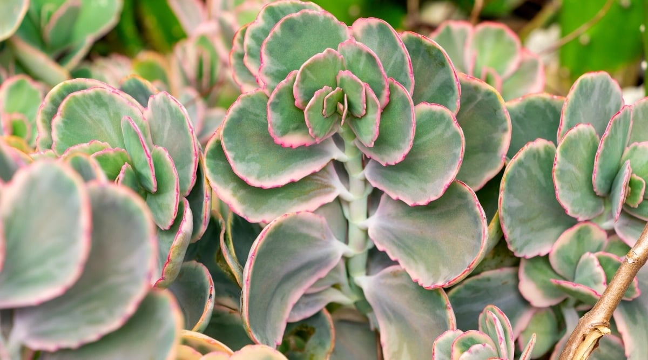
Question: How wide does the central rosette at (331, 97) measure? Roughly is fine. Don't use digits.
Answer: Five centimetres

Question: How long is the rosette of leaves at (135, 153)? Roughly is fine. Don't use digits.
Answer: Nine centimetres

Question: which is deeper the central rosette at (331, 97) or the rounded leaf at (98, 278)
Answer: The central rosette

